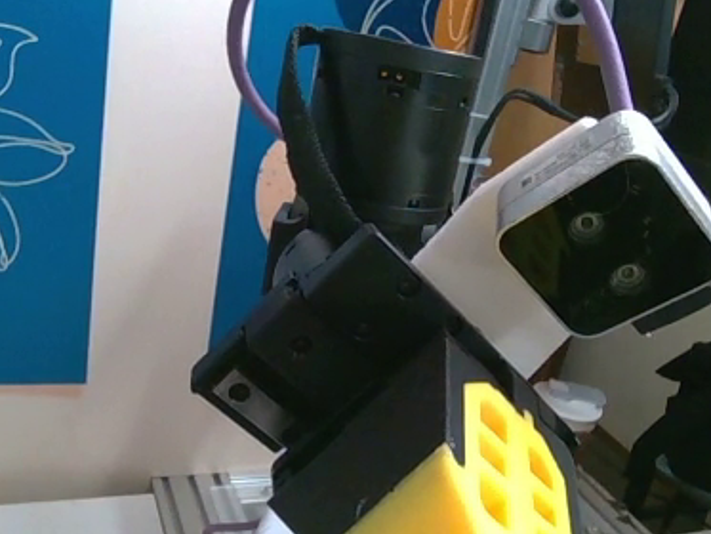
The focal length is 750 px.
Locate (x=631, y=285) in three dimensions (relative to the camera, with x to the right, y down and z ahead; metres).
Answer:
(0.067, 0.005, 0.183)

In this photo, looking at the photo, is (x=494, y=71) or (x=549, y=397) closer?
(x=494, y=71)

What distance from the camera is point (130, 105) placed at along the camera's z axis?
2.261 feet

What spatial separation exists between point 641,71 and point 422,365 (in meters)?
0.60

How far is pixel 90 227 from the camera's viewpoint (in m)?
0.71

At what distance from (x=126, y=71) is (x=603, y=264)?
58.8 centimetres

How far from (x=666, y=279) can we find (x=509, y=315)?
3.9 centimetres

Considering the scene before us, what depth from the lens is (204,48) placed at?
0.70 metres

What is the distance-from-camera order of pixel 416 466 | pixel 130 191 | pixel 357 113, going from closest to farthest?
pixel 416 466 < pixel 357 113 < pixel 130 191

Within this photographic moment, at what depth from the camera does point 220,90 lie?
0.71 m

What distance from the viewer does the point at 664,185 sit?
167 millimetres

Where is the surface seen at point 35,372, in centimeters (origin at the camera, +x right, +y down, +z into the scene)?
(-32.2, 10.6, 74.1)

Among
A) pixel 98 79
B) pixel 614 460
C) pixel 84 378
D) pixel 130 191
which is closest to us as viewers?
pixel 98 79

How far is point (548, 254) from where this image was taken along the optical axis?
0.594 feet

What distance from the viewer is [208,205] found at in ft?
2.46

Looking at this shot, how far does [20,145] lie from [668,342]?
232.1cm

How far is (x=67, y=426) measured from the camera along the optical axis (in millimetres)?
774

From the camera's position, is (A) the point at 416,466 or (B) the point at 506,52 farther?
(B) the point at 506,52

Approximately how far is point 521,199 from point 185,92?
576mm

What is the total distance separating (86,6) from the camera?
0.65 metres

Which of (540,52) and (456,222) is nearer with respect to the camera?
(456,222)

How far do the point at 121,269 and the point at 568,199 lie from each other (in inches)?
24.89

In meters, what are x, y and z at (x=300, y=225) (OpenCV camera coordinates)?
(-0.023, -0.017, 0.312)
